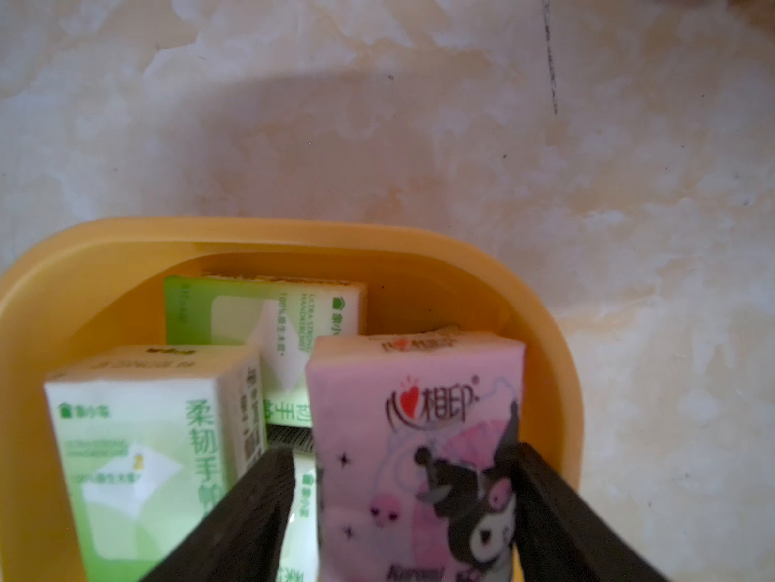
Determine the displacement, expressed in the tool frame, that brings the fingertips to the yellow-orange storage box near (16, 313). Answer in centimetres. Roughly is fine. 11 centimetres to the left, 4 centimetres up and 2 centimetres forward
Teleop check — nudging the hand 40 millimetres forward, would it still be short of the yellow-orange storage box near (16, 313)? no
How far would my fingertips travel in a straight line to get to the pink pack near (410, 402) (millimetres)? 33 millimetres
